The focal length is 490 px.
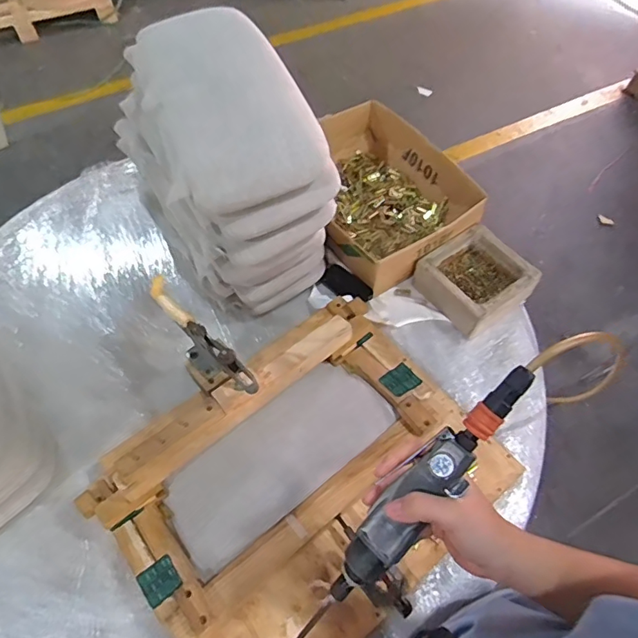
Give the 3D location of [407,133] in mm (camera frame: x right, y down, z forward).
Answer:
(195, -409, 1087)

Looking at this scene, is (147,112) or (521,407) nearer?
(147,112)

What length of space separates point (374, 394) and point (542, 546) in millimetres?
387

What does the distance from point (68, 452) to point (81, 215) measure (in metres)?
0.558

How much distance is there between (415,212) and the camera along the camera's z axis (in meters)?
1.061

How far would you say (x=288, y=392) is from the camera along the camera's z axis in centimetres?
78.4

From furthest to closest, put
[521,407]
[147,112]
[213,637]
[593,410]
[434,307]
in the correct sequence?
[593,410] > [434,307] > [521,407] > [147,112] > [213,637]

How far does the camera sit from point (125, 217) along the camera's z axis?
3.649ft

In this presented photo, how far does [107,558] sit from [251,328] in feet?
1.431

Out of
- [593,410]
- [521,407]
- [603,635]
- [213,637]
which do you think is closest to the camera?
[603,635]

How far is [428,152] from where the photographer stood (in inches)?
41.97

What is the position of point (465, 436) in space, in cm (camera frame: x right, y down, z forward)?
(13.4, 10.7, 44.9)

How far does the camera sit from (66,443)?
81.8cm

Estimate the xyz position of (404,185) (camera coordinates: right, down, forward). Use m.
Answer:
(0.191, -0.298, 1.101)

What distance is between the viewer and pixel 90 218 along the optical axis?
1.112 metres

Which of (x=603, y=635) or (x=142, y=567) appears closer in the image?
(x=603, y=635)

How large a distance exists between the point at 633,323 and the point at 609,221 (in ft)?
1.724

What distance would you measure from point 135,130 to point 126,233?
0.306m

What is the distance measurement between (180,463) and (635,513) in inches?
59.52

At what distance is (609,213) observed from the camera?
2.033m

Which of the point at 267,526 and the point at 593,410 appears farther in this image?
the point at 593,410

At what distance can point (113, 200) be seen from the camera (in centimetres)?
114.0

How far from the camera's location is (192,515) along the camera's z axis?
71.7 centimetres
